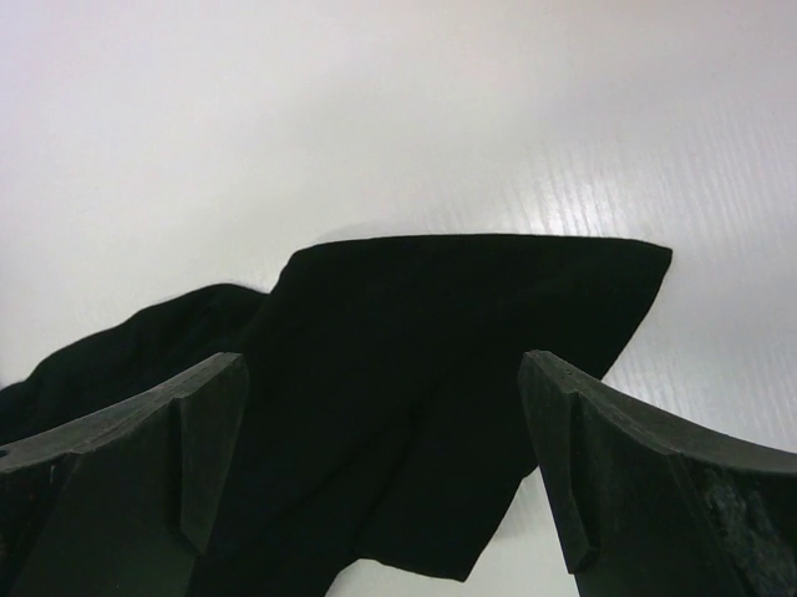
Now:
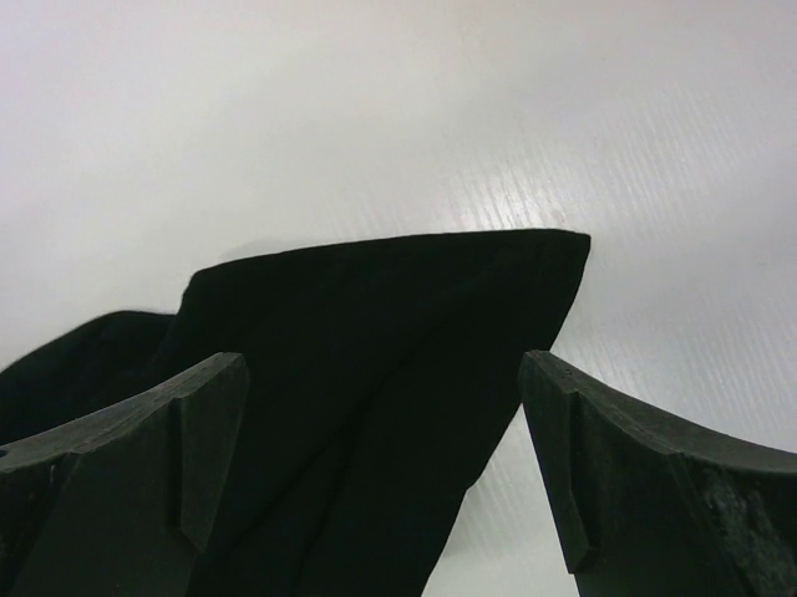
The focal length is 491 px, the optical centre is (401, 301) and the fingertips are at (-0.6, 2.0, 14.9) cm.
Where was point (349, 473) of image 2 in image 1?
[413, 451]
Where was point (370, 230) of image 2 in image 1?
[460, 224]
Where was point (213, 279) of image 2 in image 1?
[308, 260]
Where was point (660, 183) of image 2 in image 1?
[757, 206]
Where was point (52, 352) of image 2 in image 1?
[164, 312]
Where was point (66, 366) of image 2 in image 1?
[174, 327]
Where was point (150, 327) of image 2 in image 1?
[246, 301]
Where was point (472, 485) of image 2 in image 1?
[528, 475]
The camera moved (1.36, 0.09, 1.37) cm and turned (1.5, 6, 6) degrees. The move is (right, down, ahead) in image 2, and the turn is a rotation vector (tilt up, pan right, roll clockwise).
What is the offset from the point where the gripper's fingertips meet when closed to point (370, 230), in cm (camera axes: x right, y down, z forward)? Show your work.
In image 1: (460, 224)
Lens distortion: small
Corrected for the turn = (460, 224) rotated by (-1.5, -6, -6) degrees = (401, 235)
Shift in x = 401 - 370 = 31 px
Pixels from centre = 401 - 401 = 0 px
Depth = (focal length * move right - pixels from centre * move ahead) / shift = (491 * 1.36 - 0 * 1.37) / 31 = (667.76 - 0) / 31 = 667.76 / 31 = 21.5 cm
Right of the camera = (x - centre x) * depth / focal length = (370 - 401) * 21.5 / 491 = -1.4 cm
Down from the camera = (y - centre y) * depth / focal length = (230 - 301) * 21.5 / 491 = -3.1 cm
From the fingertips = (right, down, depth) - fingertips = (-1.4, -3.1, 21.5) - (-0.6, 2.0, 14.9) = (-0.8, -5.1, 6.6) cm
Between the fingers? no
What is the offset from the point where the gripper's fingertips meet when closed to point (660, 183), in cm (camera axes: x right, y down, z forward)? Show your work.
In image 1: (757, 206)
Lens distortion: small, but there's too little parallax to triangulate reliably
Depth by eye ~ 21.4 cm
Right of the camera = (x - centre x) * depth / focal length = (660 - 401) * 21.4 / 491 = 11.3 cm
Down from the camera = (y - centre y) * depth / focal length = (183 - 301) * 21.4 / 491 = -5.1 cm
From the fingertips = (right, down, depth) - fingertips = (11.3, -5.1, 21.4) - (-0.6, 2.0, 14.9) = (11.9, -7.1, 6.5) cm
Between the fingers? no
